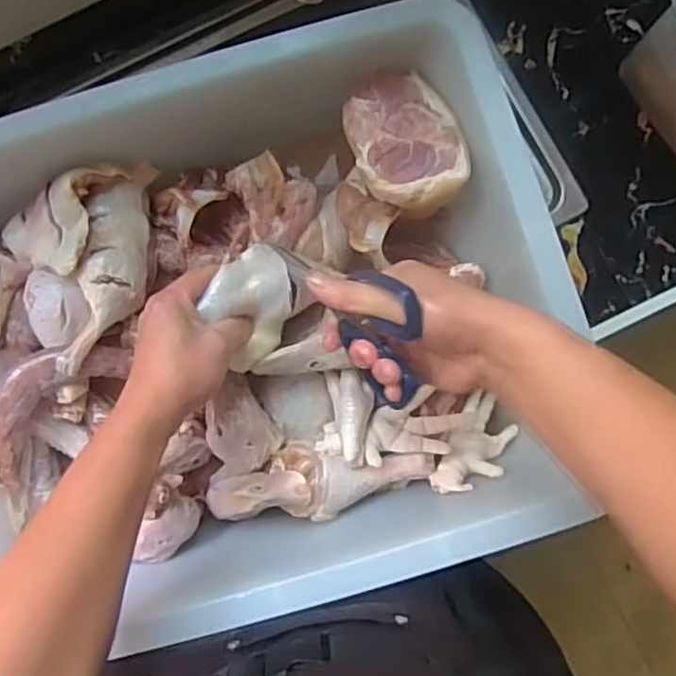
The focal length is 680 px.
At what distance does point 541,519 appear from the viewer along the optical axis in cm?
45.6

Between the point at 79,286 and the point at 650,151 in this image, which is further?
the point at 650,151

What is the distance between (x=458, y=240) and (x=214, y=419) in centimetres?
25.9

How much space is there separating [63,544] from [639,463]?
307mm

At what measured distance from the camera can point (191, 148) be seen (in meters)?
0.55

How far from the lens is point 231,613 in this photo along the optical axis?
46.3 cm

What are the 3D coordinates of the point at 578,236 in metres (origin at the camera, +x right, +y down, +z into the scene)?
(0.217, -0.096, 0.641)

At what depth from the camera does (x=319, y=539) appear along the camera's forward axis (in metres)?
0.55

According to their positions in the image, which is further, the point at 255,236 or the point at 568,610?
the point at 568,610

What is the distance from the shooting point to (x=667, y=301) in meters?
0.64

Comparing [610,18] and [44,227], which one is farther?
[610,18]

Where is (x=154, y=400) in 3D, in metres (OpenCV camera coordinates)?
(-0.123, 0.040, 0.448)

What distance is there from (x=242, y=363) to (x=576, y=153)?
1.203ft

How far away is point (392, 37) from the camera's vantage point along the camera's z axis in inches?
20.10

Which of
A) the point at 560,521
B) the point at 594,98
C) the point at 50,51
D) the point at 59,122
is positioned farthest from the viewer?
the point at 594,98

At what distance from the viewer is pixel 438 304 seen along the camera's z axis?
1.383ft

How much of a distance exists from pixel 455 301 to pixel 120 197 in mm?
307

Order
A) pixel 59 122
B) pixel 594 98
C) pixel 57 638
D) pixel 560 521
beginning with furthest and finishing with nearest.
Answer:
pixel 594 98
pixel 59 122
pixel 560 521
pixel 57 638

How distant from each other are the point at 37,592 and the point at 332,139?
39.4 centimetres

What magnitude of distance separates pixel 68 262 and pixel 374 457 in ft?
0.99

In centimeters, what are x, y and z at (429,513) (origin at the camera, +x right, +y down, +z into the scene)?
(6.7, 13.2, 55.3)

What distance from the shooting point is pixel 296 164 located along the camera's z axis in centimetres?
57.1

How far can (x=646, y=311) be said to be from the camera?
0.64m
